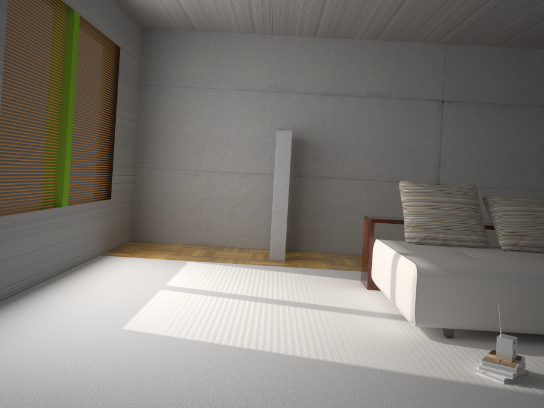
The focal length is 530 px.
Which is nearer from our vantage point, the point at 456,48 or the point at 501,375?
the point at 501,375

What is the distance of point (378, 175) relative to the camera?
7750mm

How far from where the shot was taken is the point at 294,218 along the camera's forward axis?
7796 mm

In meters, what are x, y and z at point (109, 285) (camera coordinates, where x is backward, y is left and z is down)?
(-4.92, 1.49, 0.74)

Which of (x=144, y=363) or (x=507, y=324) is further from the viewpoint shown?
(x=507, y=324)

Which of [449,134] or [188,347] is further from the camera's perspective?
[449,134]

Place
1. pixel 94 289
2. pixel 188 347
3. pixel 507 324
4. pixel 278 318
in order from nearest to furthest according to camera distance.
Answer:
pixel 188 347
pixel 507 324
pixel 278 318
pixel 94 289

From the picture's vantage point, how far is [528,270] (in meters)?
3.89

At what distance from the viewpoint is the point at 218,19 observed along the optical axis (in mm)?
6988

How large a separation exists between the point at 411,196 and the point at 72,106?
3.49 meters

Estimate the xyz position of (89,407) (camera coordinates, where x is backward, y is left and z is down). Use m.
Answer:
(-2.48, 0.84, 0.92)

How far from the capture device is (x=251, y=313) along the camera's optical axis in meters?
4.26

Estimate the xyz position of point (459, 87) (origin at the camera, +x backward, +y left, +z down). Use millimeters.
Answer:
(-7664, -2730, -1702)

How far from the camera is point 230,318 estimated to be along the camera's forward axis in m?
4.08

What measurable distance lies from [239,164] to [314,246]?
5.35 feet

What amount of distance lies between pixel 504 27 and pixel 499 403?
211 inches

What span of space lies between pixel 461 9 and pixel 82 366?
5470mm

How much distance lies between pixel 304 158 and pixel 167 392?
5383 mm

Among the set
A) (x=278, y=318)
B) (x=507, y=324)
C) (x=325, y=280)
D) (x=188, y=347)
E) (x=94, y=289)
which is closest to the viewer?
(x=188, y=347)

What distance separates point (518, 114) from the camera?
25.2 feet

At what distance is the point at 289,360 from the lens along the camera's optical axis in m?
3.26

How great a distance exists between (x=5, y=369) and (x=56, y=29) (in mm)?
3494

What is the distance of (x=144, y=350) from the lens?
327 centimetres
